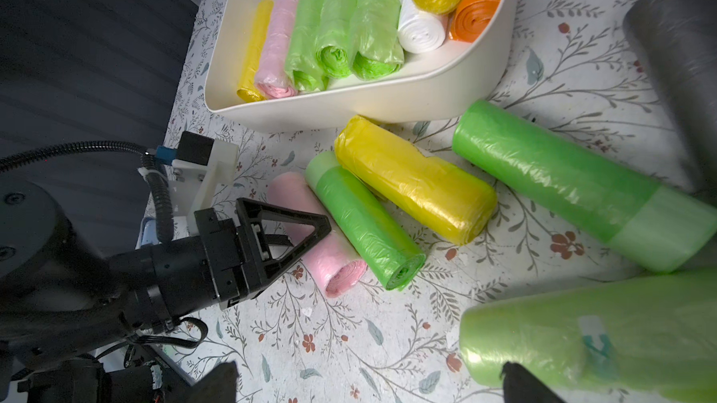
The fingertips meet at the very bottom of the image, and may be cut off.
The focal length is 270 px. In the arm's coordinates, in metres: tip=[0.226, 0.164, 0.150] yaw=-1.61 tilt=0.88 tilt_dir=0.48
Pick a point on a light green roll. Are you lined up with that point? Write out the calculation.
Light green roll: pixel (623, 344)
Going straight down, the gripper lands at: (465, 338)
Error right in the image ≈ 0.086 m
Error up in the image ≈ 0.006 m, ignoring height (the point only appears below the landing spot because of the viewpoint)
Image right, in the arm's axes = (cos(yaw), sin(yaw)) = (cos(-1.61), sin(-1.61)) = (-0.039, -0.999)
Image up, in the arm's axes = (-sin(yaw), cos(yaw)) = (0.999, -0.039)
Move = error right × image right + error up × image up = 0.086 × (-0.039, -0.999) + 0.006 × (0.999, -0.039) = (0.003, -0.086) m
Goal = tip + move = (0.226, 0.164) + (0.003, -0.086) = (0.229, 0.078) m
Distance to move = √(0.003² + (-0.086)²) = 0.086 m
Lined up (within 0.02 m)? 0.086 ≥ 0.02, so no
